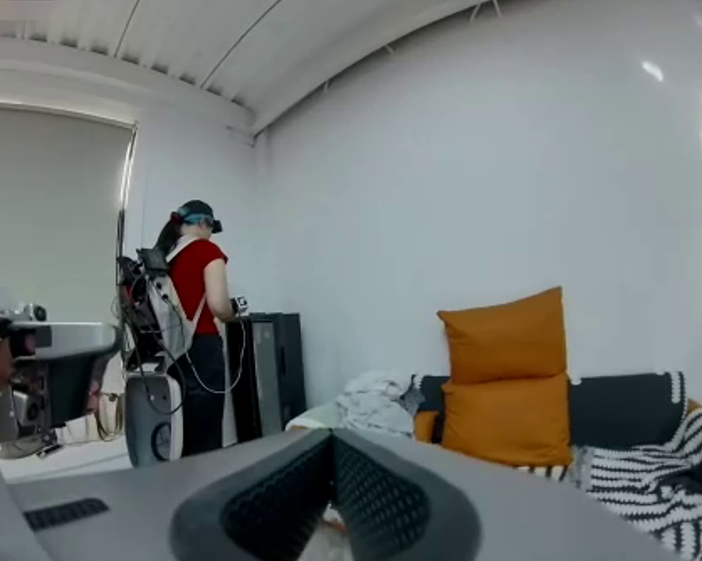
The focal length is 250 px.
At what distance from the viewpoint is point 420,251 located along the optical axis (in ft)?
4.164

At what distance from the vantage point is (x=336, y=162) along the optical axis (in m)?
1.612

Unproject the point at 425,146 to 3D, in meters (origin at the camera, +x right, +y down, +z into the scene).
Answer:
(0.398, -0.707, 1.269)

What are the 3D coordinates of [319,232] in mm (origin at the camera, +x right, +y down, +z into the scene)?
(-202, -317, 1662)

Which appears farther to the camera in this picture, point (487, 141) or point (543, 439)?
point (487, 141)

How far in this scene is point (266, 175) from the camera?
2015mm

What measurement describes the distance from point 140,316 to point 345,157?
1.436 metres

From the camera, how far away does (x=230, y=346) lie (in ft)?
4.559

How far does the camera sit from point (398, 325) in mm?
1317

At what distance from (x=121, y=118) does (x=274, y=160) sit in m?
1.233

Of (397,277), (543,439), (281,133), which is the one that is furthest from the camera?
(281,133)

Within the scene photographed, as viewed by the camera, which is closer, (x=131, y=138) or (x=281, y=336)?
(x=281, y=336)

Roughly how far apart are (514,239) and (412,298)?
1.805 feet

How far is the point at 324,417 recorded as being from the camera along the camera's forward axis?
99.3 centimetres

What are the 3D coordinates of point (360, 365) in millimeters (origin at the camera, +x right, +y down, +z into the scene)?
(58, 496, 1439)

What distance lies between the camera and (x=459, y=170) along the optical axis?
1.167 meters

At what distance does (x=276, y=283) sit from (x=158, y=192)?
3.504ft

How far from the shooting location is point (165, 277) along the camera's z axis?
0.863 metres

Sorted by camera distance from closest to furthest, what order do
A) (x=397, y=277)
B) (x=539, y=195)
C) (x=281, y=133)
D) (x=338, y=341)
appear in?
(x=539, y=195) → (x=397, y=277) → (x=338, y=341) → (x=281, y=133)

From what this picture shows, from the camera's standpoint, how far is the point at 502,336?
0.896m

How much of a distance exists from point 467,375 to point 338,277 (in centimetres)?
91.4

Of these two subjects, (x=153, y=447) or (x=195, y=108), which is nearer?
(x=153, y=447)

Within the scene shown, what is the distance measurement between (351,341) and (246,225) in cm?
124.5
